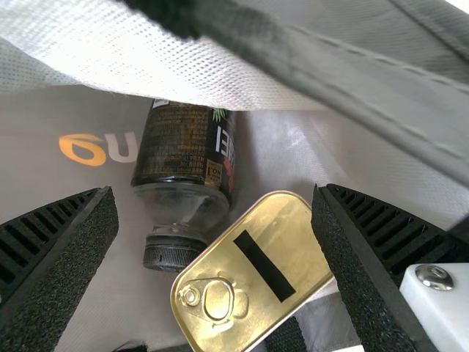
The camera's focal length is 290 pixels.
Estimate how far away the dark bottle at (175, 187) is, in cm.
19.0
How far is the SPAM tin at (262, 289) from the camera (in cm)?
16.3
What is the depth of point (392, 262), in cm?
7.1
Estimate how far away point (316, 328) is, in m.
0.196
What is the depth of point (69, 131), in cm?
23.9
